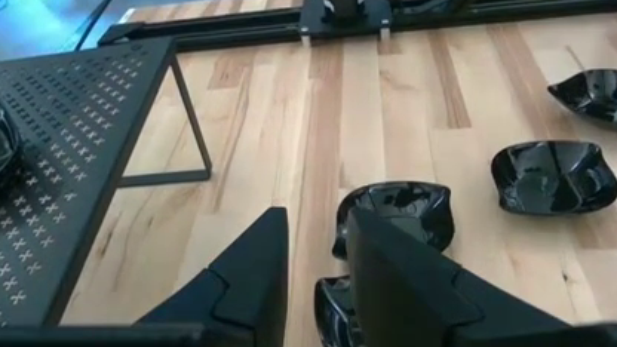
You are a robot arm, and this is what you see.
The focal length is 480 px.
> camera to the surface at (524, 61) distance pls
A) 566 mm
B) 108 mm
C) 187 mm
D) 326 mm
A)
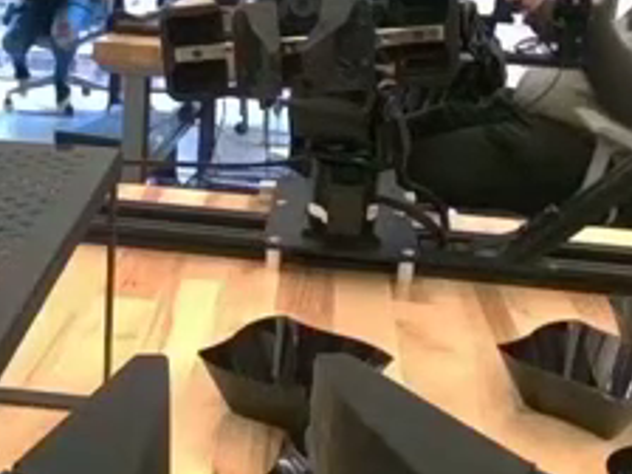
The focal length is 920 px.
> camera to the surface at (526, 176) distance pls
A) 2352 mm
B) 4268 mm
A)
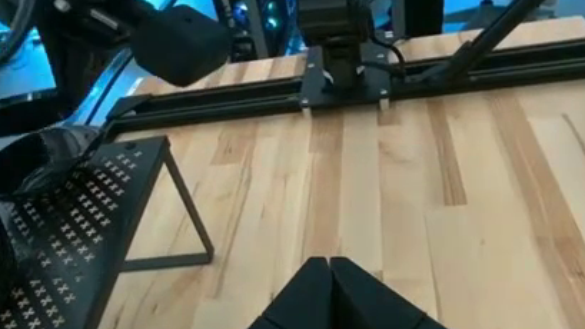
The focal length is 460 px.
> camera to the surface at (109, 221) distance pls
A) 1341 mm
B) 2759 mm
C) 651 mm
D) 316 mm
D)
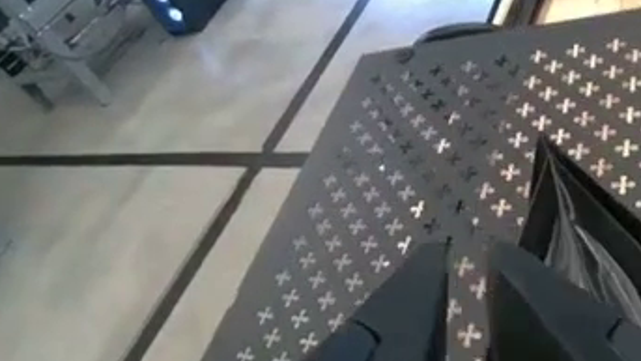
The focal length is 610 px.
> camera to the surface at (288, 285) distance pls
A) 229 mm
B) 108 mm
C) 51 mm
A)
